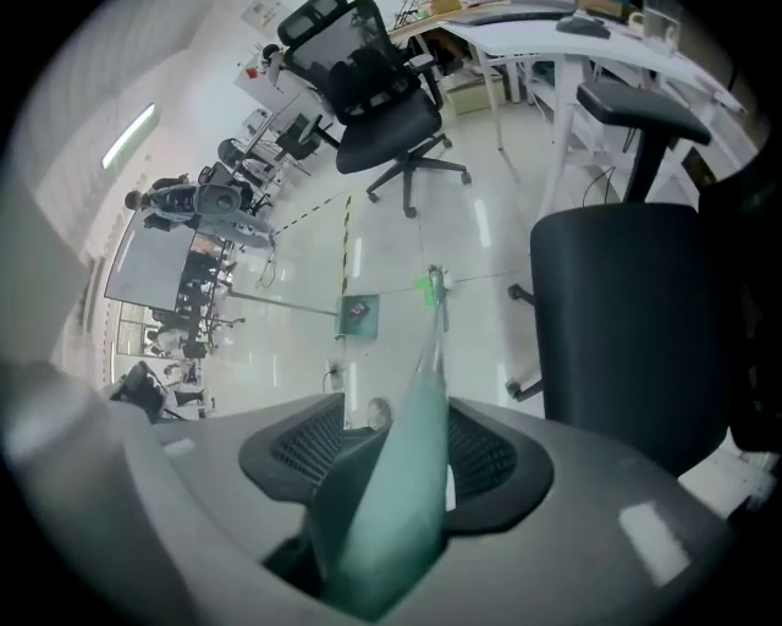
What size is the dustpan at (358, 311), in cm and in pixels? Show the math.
Real span ≈ 24.7 cm
Opposite edges: (358, 295), (358, 338)
Span in pixels = 338 - 295 = 43 px
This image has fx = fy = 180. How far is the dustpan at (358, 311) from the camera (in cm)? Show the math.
Distance = focal length × real span / span in pixels = 180 × 24.7 / 43 = 103.4 cm
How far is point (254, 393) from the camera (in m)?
1.64
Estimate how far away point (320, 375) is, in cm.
116.7
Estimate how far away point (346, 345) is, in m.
1.10
